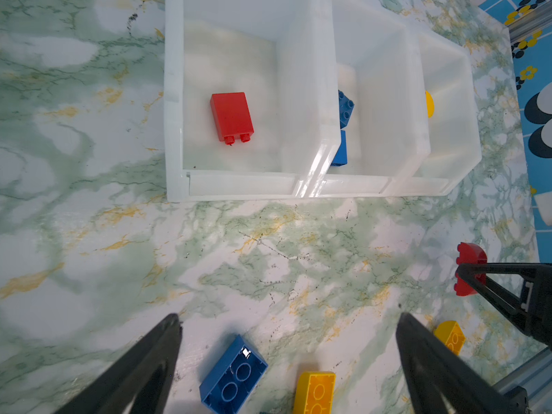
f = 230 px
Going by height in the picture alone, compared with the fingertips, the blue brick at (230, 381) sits lower.
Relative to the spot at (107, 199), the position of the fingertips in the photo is lower.
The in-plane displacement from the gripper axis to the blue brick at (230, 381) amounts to 0.05m to the left and 0.13m down.
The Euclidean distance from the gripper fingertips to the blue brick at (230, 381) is 0.14m.
